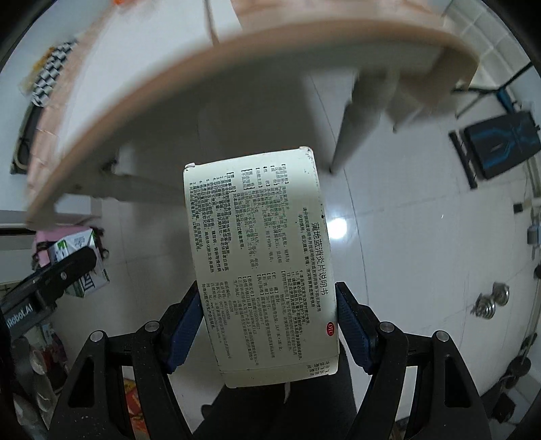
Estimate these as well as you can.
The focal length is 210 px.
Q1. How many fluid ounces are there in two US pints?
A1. There are 32 US fluid ounces in two US pints.

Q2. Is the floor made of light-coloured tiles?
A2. Yes, pale tiles

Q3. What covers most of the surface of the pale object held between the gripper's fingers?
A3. Lines of small dark print

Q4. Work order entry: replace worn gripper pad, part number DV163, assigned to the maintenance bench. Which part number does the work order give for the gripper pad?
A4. The work order gives part number DV163.

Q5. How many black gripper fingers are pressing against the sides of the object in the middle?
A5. Two black fingers are pressing against it.

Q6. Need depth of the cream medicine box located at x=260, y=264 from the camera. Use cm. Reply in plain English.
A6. Around 10.9 cm.

